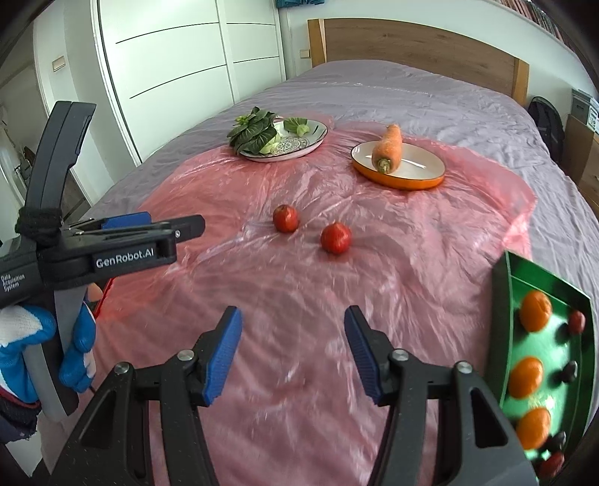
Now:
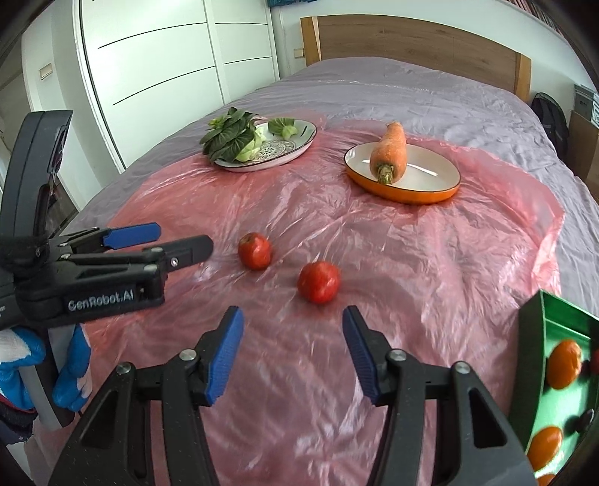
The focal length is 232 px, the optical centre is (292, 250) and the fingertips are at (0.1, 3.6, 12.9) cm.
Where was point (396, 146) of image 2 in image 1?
[393, 144]
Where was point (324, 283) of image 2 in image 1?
[340, 238]
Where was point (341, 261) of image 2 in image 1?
[351, 225]
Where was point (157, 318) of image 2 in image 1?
[205, 268]
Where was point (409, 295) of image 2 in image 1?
[400, 247]
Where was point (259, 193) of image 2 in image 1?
[284, 178]
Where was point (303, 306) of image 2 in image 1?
[324, 255]
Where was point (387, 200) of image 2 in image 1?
[385, 186]
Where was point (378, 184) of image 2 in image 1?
[378, 174]
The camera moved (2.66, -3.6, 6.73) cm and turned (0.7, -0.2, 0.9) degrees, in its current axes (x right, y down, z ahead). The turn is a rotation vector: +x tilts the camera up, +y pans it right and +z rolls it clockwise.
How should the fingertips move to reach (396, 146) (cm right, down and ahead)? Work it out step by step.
In image 1: (393, 144)
Lens distortion: too large to triangulate
Estimated depth ≈ 25.7 cm
Right of the camera ≈ 13.6 cm
Down from the camera ≈ -13.6 cm
Offset = (right, down, depth) − fingertips = (13.6, -13.6, 25.7) − (0.1, 3.6, 12.9) = (13.5, -17.2, 12.8) cm
Between the fingers? no
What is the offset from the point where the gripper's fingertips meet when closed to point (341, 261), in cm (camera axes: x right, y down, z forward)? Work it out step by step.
In image 1: (351, 225)
Lens distortion: small
With the camera's turn undone = (351, 225) rotated by (-0.7, 0.2, -0.9) degrees = (351, 227)
Shift in y = 227 − 261 = -34 px
Pixels from centre = 227 − 250 = -23 px
Depth = (focal length × move down − pixels from centre × move ahead) / shift = (232 × (-3.6) − (-23) × 6.73) / (-34) = (-835.2 − (-154.79)) / (-34) = -680.41 / (-34) = 20.0 cm
Right of the camera ≈ 4.4 cm
Down from the camera ≈ 0.9 cm
Offset = (right, down, depth) − fingertips = (4.4, 0.9, 20.0) − (0.1, 3.6, 12.9) = (4.3, -2.7, 7.1) cm
Between the fingers? no
